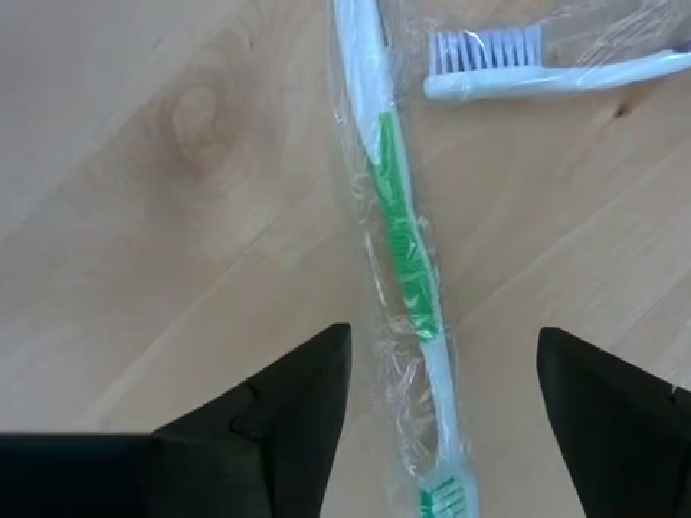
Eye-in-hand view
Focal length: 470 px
the toothbrush at <487, 62> lateral side relative to the gripper = right
the toothbrush at <487, 62> forward separation from the jaw tips along the approach axis = 4.5 centimetres
wrist-cam vertical offset from the gripper's centerline to the toothbrush at <487, 62> = up by 6.4 centimetres
